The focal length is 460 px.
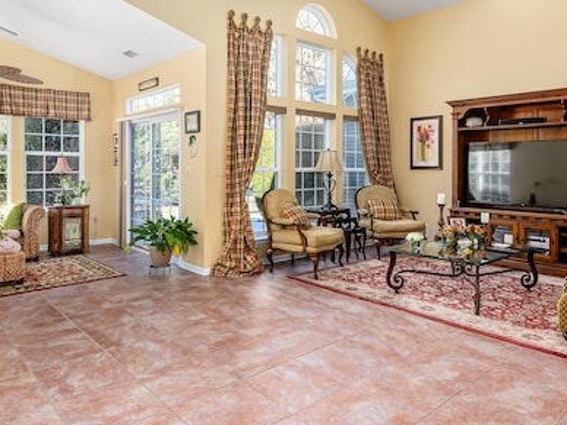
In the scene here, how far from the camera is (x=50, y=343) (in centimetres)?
323

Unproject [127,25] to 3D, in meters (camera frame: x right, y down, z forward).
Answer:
(-1.80, -2.16, 5.13)

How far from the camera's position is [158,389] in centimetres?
263

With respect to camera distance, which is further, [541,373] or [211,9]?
[211,9]

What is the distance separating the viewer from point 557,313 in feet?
12.5

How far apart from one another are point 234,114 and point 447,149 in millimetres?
3381

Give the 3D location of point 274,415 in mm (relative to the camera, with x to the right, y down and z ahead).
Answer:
(-54, 1032, 2390)

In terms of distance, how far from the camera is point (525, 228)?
587 centimetres

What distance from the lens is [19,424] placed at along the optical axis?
2241 millimetres

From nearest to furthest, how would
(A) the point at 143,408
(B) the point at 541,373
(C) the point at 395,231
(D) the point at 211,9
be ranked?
(A) the point at 143,408
(B) the point at 541,373
(D) the point at 211,9
(C) the point at 395,231

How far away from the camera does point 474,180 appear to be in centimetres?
654

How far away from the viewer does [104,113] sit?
7.30 meters

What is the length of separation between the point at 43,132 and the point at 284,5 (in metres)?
4.06

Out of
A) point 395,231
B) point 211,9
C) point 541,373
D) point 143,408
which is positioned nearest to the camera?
point 143,408

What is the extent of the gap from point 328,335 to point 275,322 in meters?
0.49

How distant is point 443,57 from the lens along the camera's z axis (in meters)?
6.96

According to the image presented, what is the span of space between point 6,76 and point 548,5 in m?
6.65

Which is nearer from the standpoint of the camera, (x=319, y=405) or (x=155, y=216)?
(x=319, y=405)

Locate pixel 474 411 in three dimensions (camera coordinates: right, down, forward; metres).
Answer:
(0.98, 1.02, 2.47)

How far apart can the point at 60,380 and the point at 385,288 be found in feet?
10.4

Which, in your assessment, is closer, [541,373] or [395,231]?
[541,373]

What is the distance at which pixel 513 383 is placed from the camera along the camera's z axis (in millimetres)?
2799

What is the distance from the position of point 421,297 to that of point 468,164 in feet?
9.44
